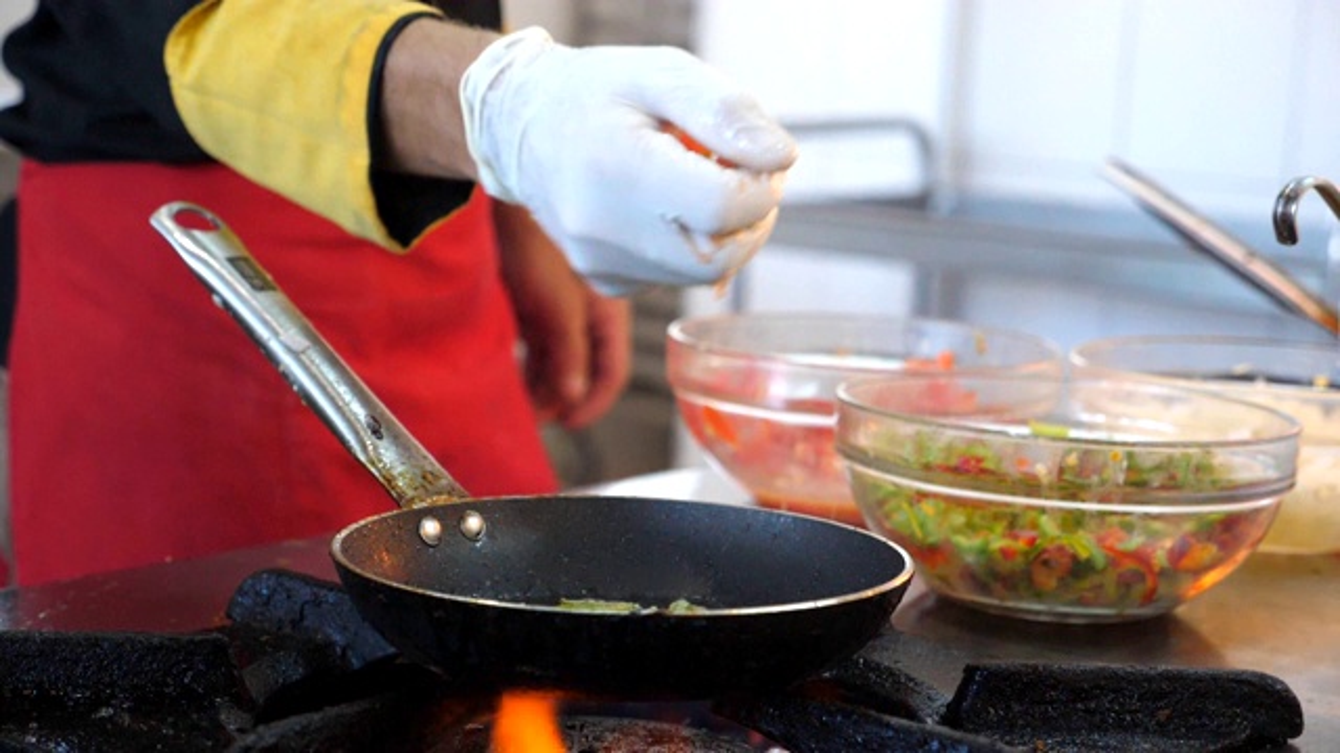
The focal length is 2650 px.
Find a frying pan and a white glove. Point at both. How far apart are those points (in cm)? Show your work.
Frying pan: at (560, 549), depth ≈ 109.9 cm
White glove: at (624, 155), depth ≈ 114.8 cm
Gap in the image plane ≈ 16.9 cm
Depth gap = 114.8 - 109.9 = 4.9 cm
Distance = √(gap in the image plane² + depth gap²) = √(16.9² + 4.9²) = 17.6 cm
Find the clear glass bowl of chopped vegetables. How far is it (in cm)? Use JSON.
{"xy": [1064, 488], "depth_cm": 118.5}
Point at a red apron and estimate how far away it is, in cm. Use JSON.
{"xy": [212, 396], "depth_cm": 152.2}
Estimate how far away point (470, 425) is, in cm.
161.3
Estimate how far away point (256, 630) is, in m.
1.10
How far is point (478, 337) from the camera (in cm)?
166.1
